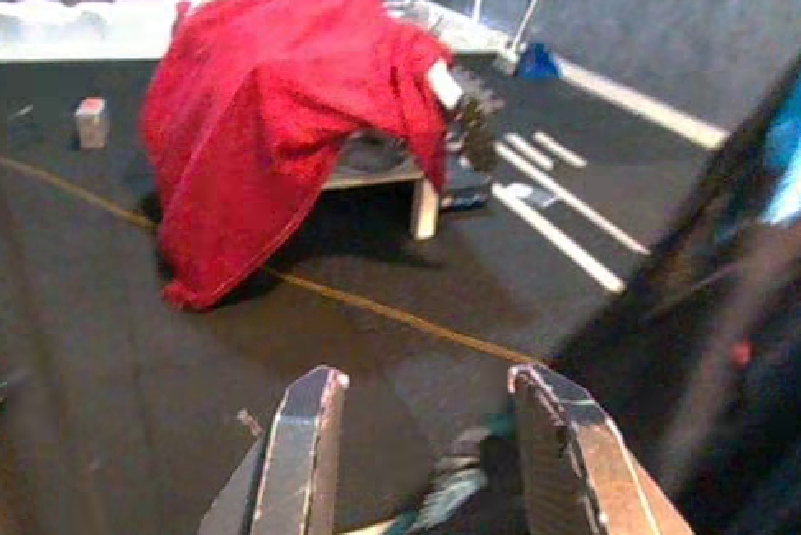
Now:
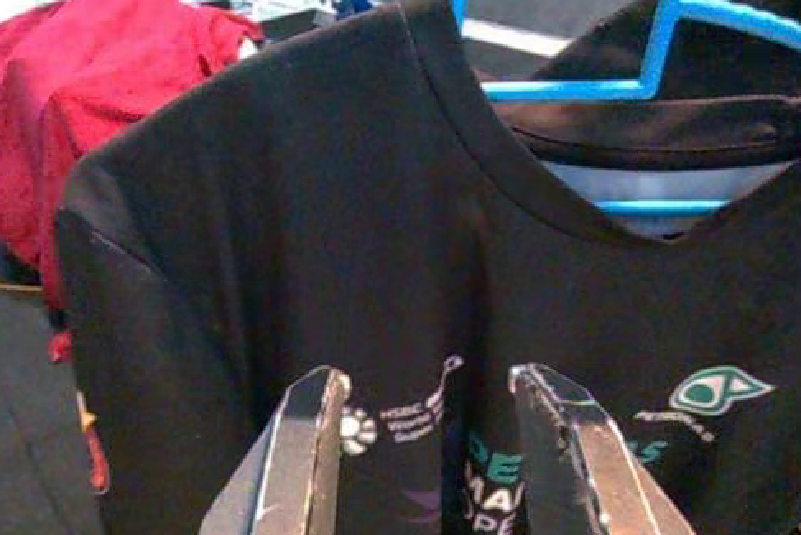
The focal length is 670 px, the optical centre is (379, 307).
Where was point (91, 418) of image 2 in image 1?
moved
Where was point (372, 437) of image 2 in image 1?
hidden
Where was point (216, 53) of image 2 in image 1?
[408, 66]
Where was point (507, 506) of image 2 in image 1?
out of view
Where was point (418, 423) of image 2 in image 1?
hidden
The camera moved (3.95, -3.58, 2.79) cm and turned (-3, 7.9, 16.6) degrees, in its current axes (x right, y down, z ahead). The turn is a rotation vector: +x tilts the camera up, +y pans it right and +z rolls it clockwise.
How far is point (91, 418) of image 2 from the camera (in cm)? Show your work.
In image 1: it moved, so can't triangulate
Depth by eye ≈ 27.7 cm
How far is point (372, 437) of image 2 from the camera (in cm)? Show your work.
In image 1: hidden, so can't triangulate
Depth by eye ≈ 31.0 cm
